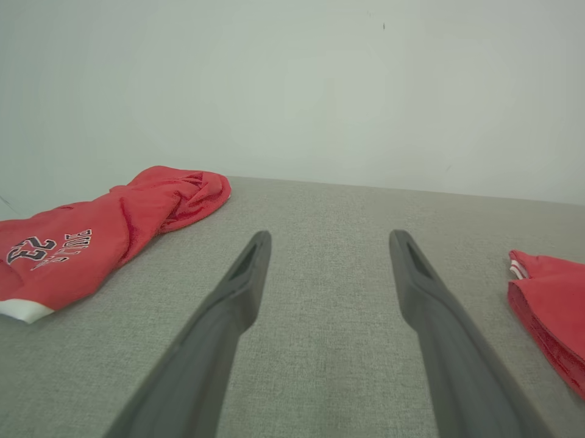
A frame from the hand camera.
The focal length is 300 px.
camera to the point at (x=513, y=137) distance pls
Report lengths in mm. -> 557 millimeters
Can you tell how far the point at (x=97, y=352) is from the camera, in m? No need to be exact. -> 0.21 meters
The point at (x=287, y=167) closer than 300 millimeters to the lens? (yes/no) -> no
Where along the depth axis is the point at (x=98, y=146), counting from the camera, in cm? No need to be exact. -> 67 centimeters
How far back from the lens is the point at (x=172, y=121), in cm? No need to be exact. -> 63 centimeters
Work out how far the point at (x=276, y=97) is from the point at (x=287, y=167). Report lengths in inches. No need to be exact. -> 6 inches
